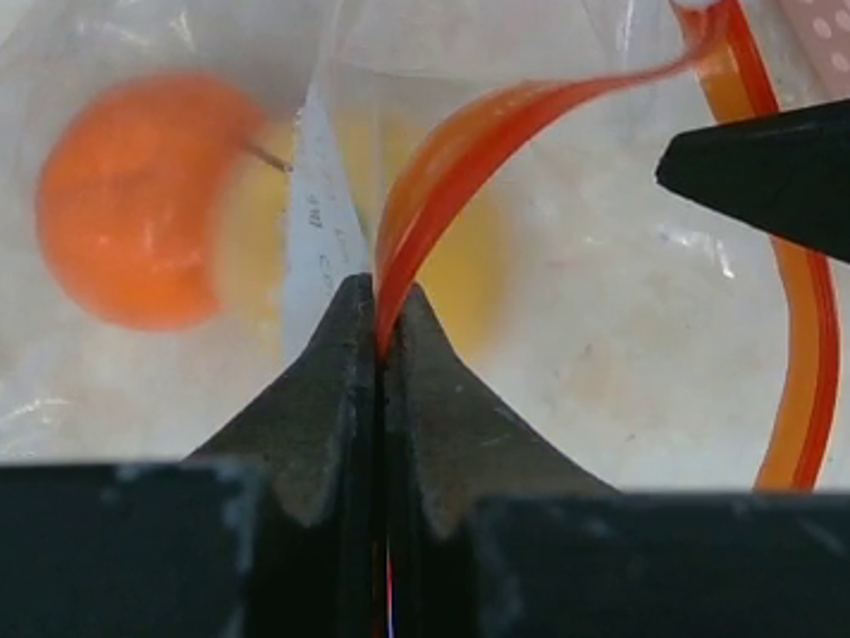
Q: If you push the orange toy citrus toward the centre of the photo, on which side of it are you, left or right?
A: left
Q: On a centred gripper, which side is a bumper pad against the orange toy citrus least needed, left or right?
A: right
